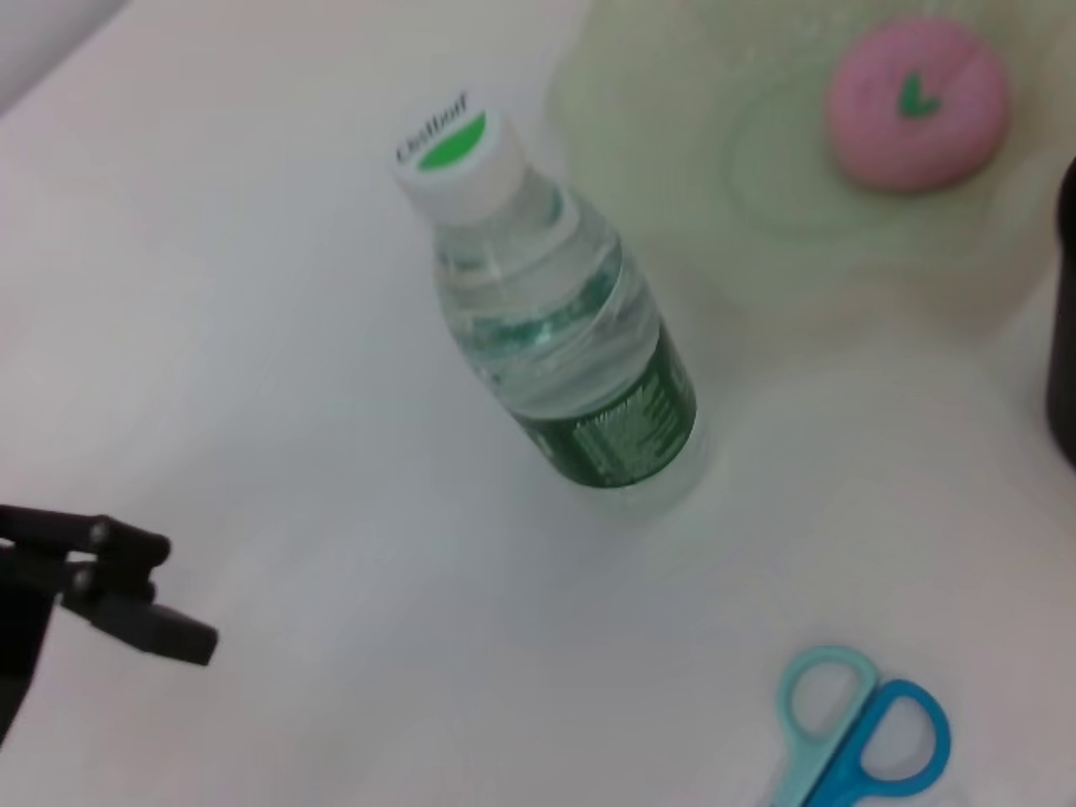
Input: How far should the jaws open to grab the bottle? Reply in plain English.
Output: Looks like 5.6 cm.
